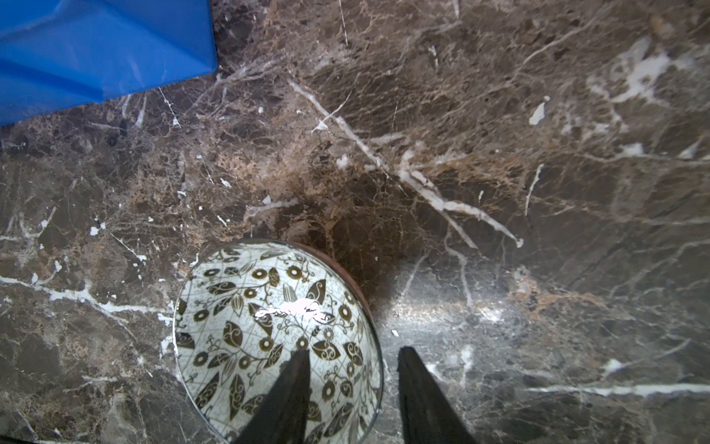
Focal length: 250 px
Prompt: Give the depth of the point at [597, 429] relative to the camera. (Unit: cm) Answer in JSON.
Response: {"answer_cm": 14.8}

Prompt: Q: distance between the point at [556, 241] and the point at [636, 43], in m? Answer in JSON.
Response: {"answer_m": 0.098}

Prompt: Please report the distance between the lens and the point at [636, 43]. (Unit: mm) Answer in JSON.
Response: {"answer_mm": 123}

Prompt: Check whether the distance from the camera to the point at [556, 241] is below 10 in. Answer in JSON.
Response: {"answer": true}

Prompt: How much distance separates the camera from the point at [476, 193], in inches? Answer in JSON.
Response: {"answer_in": 5.8}

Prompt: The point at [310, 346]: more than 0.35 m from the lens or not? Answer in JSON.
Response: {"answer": false}

